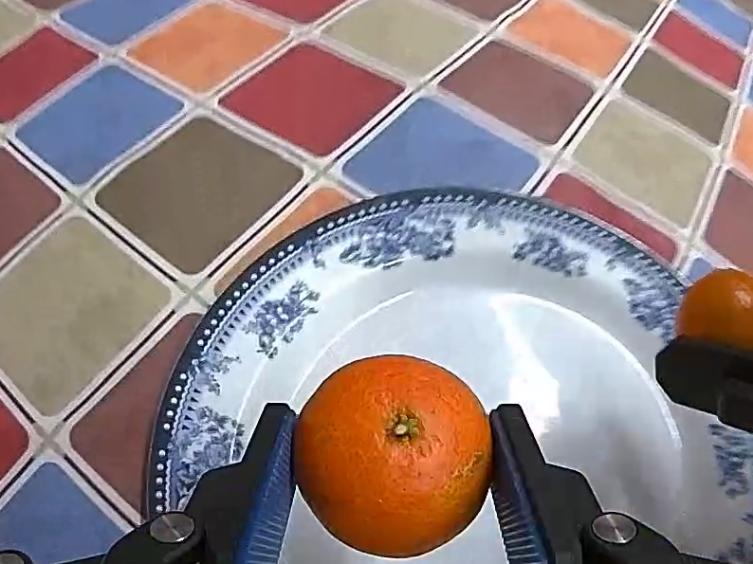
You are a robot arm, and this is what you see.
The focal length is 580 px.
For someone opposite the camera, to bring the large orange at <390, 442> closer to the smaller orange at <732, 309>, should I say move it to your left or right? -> left
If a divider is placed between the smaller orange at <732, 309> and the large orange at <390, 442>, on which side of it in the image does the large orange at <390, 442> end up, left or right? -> left
